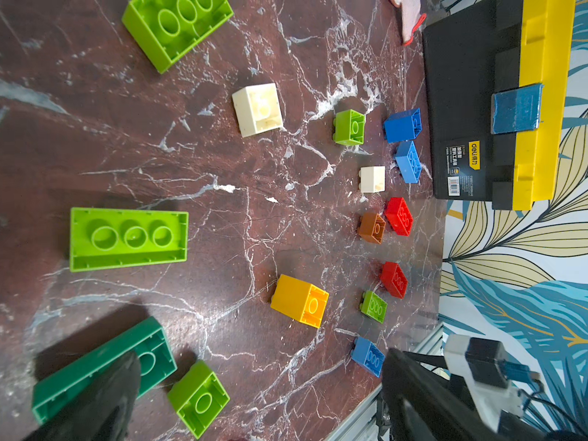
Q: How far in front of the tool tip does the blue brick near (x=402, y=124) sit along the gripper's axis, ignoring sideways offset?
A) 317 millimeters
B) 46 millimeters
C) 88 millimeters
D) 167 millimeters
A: A
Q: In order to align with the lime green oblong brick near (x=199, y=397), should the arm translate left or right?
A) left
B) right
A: A
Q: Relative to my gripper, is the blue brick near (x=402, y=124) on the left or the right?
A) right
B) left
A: A
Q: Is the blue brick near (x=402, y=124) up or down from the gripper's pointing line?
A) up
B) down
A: A
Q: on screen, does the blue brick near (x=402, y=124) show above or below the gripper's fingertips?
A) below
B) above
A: B
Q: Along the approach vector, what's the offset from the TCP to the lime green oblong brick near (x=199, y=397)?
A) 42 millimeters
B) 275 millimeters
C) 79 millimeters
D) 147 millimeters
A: A
